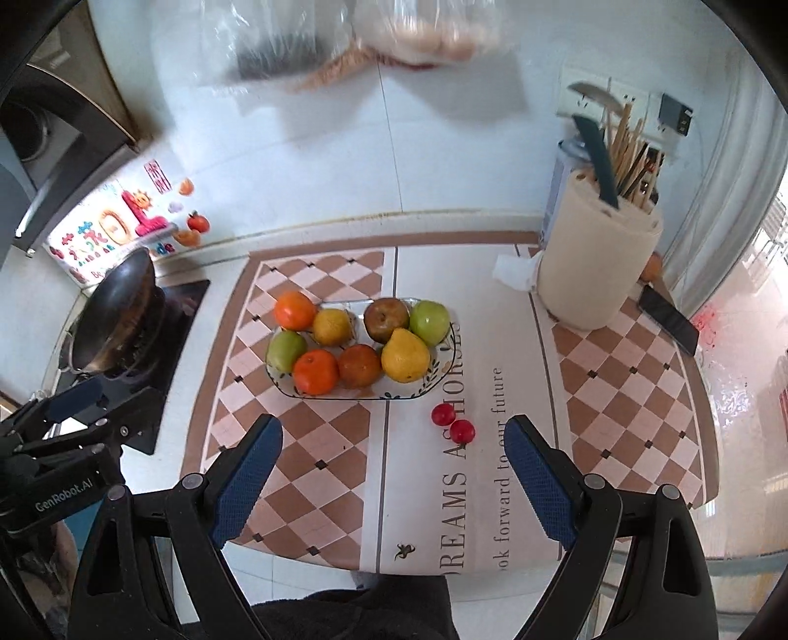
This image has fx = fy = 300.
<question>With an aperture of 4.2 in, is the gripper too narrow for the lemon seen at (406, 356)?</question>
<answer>no</answer>
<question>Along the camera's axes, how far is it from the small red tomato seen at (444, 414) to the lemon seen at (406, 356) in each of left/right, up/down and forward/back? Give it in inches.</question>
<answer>left by 1.9 in, up by 2.8 in, forward by 0.1 in</answer>
